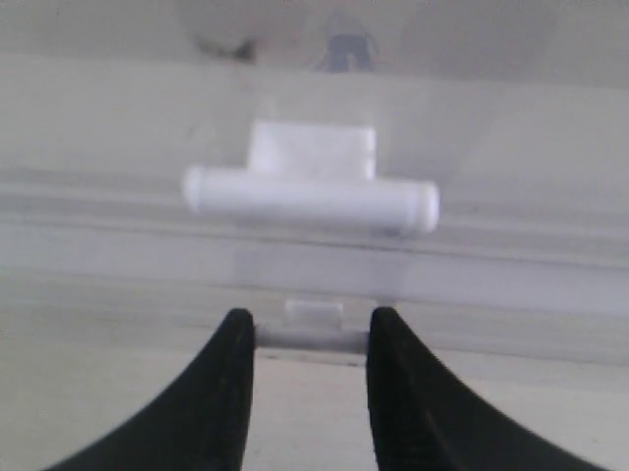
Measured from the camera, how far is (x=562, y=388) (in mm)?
153

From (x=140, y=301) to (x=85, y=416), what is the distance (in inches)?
1.45

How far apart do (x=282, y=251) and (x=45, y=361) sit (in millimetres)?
106

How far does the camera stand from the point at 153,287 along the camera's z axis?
159 millimetres

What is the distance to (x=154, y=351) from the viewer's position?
157mm

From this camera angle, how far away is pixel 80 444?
14.4cm

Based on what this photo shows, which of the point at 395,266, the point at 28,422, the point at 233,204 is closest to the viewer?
the point at 233,204

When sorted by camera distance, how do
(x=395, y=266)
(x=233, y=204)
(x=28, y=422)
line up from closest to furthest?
(x=233, y=204) < (x=395, y=266) < (x=28, y=422)

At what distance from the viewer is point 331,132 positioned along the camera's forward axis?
0.195ft

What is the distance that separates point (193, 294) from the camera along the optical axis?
0.159 m

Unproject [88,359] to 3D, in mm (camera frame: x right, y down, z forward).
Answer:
(-71, 46, 156)

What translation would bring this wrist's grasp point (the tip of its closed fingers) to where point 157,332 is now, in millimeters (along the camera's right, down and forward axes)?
(-50, 6, 40)

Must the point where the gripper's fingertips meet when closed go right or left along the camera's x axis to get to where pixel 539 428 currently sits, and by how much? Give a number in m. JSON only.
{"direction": "right", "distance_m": 0.069}

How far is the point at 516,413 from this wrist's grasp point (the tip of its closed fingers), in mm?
75

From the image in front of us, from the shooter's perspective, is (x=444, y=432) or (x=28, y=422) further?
(x=28, y=422)

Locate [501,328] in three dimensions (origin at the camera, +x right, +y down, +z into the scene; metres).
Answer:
(0.061, 0.037, 0.159)

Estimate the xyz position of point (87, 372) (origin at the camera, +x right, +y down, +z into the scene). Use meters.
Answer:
(-0.071, 0.049, 0.154)

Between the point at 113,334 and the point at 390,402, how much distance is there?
0.111m

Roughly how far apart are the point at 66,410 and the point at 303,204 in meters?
0.133

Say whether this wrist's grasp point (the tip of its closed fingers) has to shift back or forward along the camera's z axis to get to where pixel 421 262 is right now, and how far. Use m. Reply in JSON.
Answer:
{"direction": "back", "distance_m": 0.024}

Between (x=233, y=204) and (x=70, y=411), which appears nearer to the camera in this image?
(x=233, y=204)

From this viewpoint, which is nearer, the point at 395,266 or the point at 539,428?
the point at 395,266

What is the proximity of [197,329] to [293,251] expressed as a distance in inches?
3.09

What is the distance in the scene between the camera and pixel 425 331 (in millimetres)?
158

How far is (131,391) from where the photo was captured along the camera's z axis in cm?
15.1

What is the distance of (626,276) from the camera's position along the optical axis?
3.76 inches
